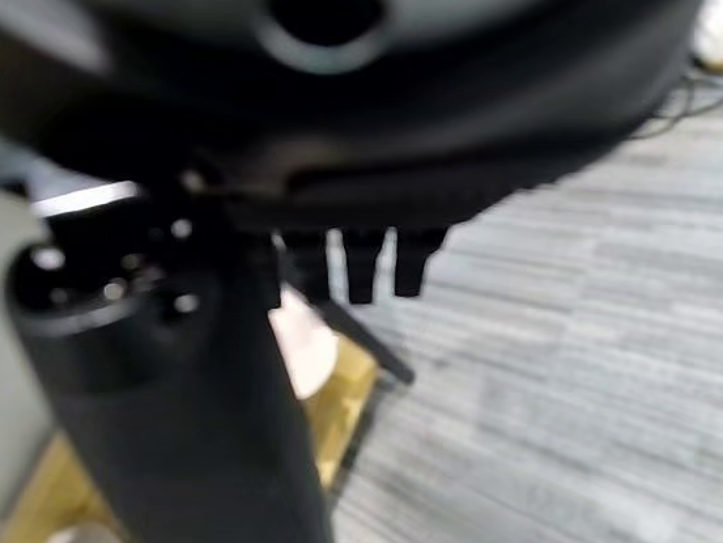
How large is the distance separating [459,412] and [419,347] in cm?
13.0

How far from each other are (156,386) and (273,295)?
0.093 feet

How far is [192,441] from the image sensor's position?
0.074 metres

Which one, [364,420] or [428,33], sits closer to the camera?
[428,33]

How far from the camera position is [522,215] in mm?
701

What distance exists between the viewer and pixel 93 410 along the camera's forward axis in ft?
0.212

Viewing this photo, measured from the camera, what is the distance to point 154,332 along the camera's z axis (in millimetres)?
63

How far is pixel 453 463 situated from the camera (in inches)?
22.36

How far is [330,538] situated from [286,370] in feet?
0.213

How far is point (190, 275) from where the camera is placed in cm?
6.6

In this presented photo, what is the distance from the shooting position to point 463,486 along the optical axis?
0.548m

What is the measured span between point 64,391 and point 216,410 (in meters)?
0.025

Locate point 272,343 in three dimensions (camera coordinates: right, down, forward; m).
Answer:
(-0.020, 0.016, 0.085)

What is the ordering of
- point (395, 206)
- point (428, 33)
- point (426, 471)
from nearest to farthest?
point (428, 33) → point (395, 206) → point (426, 471)

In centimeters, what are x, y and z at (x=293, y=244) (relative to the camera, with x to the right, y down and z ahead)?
(-1.8, -0.7, 10.2)

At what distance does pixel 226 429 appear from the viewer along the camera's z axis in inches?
3.03

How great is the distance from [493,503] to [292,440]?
0.554m

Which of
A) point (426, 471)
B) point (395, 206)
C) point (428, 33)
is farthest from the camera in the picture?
point (426, 471)

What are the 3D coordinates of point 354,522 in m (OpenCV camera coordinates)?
(-0.011, 0.401, 0.592)

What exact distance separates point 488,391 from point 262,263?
58.9cm

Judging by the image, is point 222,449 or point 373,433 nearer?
point 222,449

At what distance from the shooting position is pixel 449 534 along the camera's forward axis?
529mm
